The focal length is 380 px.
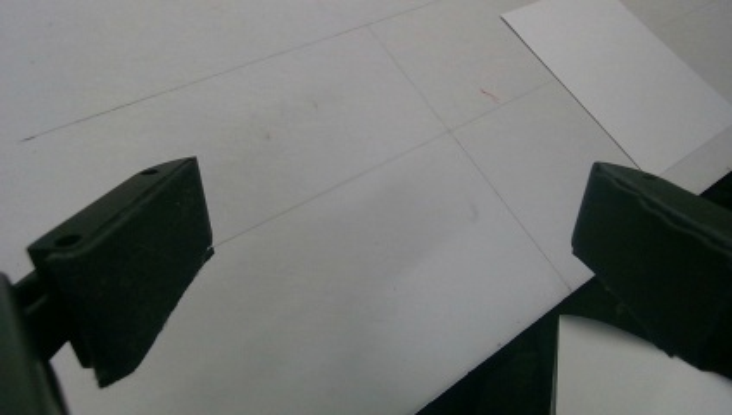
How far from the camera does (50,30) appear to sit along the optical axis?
0.205 metres

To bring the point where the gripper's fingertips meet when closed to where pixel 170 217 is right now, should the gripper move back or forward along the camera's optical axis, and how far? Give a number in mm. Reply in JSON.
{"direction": "back", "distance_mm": 34}

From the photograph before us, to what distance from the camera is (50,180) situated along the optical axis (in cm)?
17.2

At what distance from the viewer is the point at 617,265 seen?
0.078 metres

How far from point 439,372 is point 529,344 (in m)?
0.050

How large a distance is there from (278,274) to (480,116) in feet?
0.489

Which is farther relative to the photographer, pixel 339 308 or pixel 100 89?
pixel 100 89

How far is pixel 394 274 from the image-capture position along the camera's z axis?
0.179 meters

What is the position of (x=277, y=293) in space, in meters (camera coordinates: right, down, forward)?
(-0.040, 0.038, 0.168)

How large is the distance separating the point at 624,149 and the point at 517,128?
0.232 feet

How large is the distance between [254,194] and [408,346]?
0.336ft

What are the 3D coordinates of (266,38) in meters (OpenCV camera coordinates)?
(-0.060, -0.102, 0.226)

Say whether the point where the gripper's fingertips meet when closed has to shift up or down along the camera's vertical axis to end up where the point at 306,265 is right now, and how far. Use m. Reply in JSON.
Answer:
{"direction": "down", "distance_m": 0.031}

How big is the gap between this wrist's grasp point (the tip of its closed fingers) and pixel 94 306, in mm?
72

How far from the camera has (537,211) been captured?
0.206 meters

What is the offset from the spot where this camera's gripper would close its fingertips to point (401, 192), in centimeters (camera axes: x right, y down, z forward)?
(1.4, -0.3, 9.0)

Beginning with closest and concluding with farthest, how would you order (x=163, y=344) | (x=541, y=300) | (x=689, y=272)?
(x=689, y=272) < (x=163, y=344) < (x=541, y=300)

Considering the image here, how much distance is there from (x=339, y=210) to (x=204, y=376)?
9.3cm

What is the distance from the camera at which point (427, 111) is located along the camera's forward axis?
22.2 cm

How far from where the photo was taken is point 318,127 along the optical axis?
20.6 cm

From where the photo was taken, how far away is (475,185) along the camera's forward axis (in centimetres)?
20.6

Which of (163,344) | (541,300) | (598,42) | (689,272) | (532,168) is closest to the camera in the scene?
(689,272)

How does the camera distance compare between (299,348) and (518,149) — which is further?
(518,149)

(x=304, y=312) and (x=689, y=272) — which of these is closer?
(x=689, y=272)

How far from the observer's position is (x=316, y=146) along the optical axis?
0.201 m

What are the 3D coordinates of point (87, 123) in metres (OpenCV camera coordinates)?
(-0.140, -0.042, 0.186)

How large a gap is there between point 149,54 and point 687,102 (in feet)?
1.143
